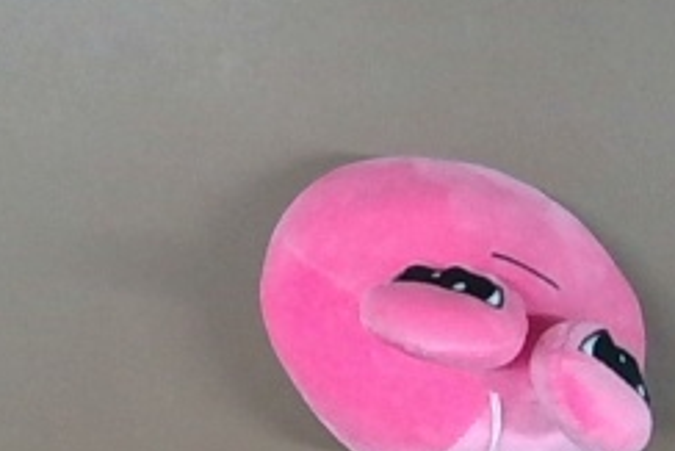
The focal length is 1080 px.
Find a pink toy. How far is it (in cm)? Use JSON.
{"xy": [455, 327], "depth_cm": 40.8}
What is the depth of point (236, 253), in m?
0.600
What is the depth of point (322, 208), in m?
0.515
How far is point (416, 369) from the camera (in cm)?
46.2
